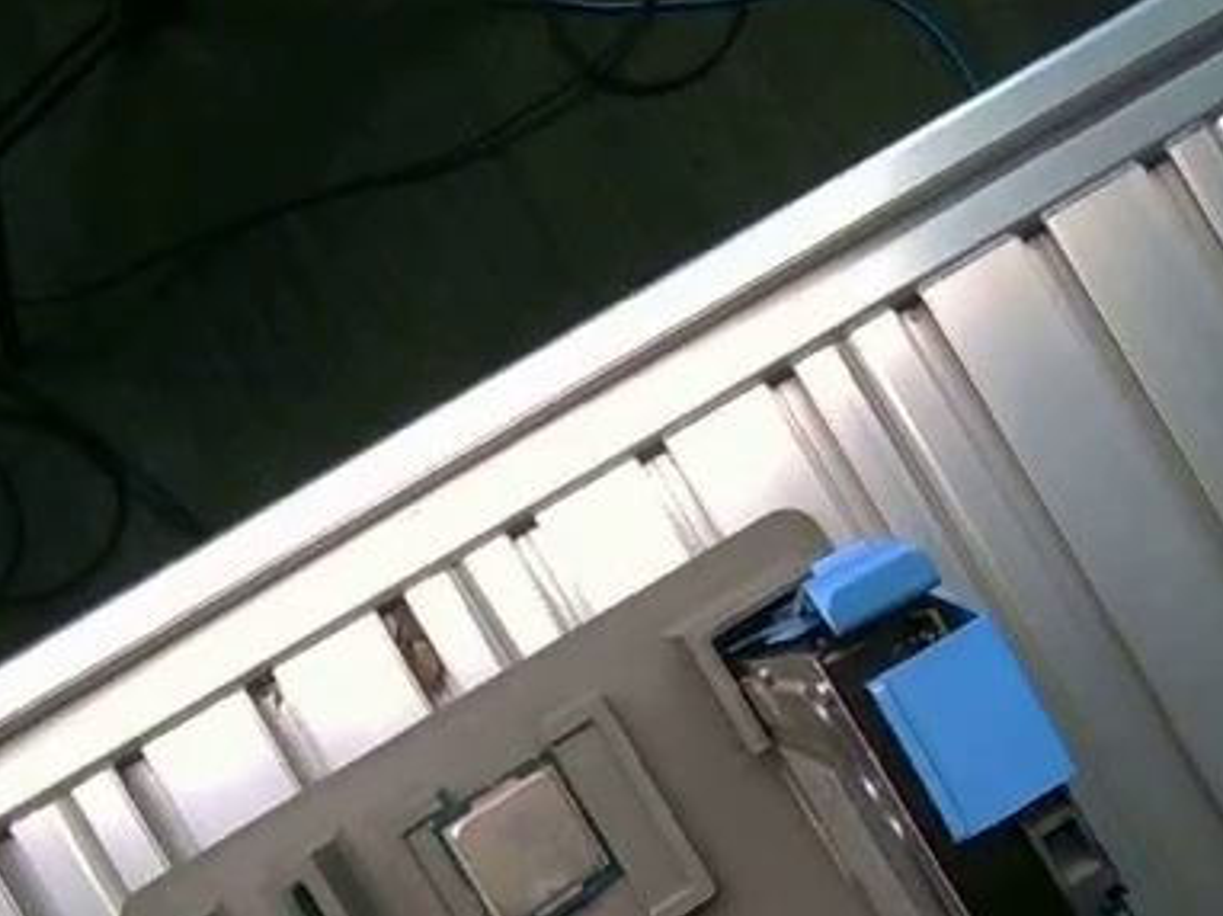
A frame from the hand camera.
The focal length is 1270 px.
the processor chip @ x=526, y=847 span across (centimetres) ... 3.2
